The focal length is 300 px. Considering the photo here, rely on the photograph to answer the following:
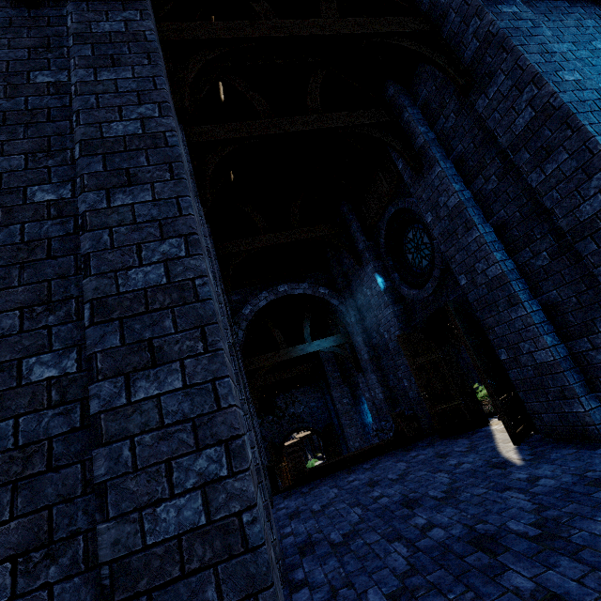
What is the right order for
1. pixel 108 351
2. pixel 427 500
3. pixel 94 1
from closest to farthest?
pixel 108 351, pixel 94 1, pixel 427 500

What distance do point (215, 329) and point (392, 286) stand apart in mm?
7709

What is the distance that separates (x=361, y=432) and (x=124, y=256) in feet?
53.6

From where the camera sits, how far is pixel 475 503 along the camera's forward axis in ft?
11.6

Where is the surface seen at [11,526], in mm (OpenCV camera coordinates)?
(-1685, 1318, 1754)

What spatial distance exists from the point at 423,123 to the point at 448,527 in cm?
671

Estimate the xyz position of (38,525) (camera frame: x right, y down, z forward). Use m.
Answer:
(-1.54, 1.33, 1.77)

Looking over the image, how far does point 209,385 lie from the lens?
6.25ft

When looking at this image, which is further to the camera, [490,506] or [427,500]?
[427,500]

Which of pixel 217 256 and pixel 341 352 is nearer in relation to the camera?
pixel 217 256

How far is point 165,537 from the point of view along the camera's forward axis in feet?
5.22

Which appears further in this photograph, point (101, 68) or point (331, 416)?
point (331, 416)

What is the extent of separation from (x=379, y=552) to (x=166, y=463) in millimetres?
2745

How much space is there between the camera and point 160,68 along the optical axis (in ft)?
9.74

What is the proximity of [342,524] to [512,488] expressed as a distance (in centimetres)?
221

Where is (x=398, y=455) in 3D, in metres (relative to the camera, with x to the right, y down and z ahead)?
(2.26, 3.58, 6.93)

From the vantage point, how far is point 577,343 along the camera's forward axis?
432cm

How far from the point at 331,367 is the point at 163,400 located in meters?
15.9

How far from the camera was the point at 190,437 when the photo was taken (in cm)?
178

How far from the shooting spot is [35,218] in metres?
2.51

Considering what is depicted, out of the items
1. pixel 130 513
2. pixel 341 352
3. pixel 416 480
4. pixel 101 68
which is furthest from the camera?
pixel 341 352

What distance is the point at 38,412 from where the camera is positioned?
6.52 ft

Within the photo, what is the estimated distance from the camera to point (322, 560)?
338 centimetres
